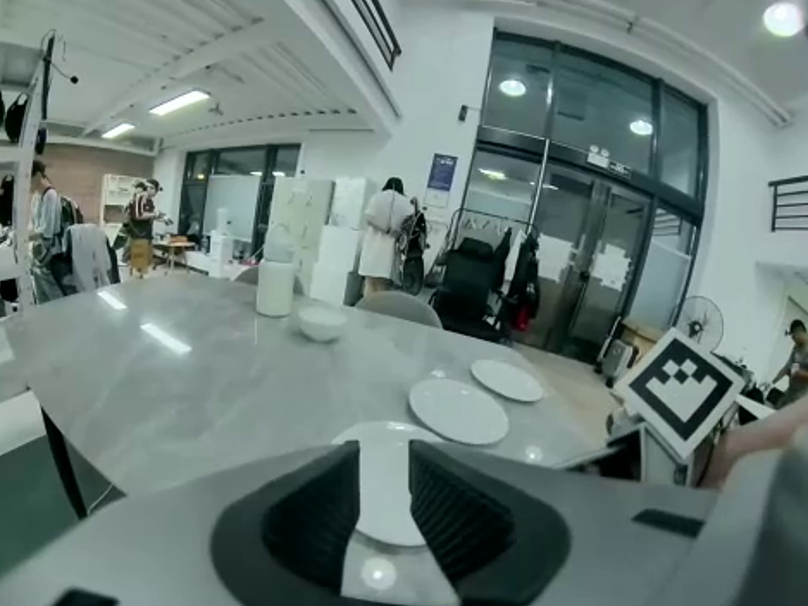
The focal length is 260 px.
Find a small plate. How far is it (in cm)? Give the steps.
Location: (457, 410)
Edge pixels: (412, 388), (504, 435)
Span in the image = √((504 − 412)² + (435 − 388)²) = 103 px
True span ≈ 14.9 cm
Depth = focal length × true span / span in the image = 260 × 14.9 / 103 = 37.6 cm
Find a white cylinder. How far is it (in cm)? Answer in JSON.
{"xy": [278, 276], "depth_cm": 54.8}
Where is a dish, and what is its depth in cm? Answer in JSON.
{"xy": [385, 441], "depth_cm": 27.4}
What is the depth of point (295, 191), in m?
3.028
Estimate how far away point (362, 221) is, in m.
2.969
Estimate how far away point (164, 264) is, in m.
3.771
